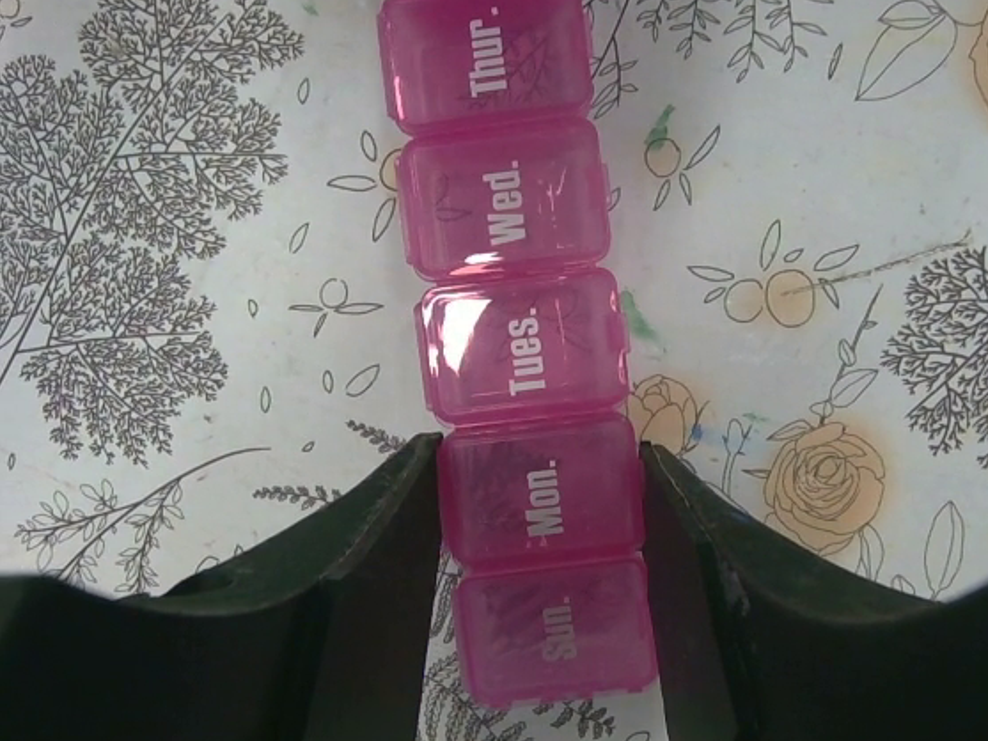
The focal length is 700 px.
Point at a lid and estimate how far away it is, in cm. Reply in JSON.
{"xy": [511, 199], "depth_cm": 13.3}
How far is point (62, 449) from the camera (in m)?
0.163
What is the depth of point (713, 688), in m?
0.081
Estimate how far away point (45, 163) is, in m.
0.159
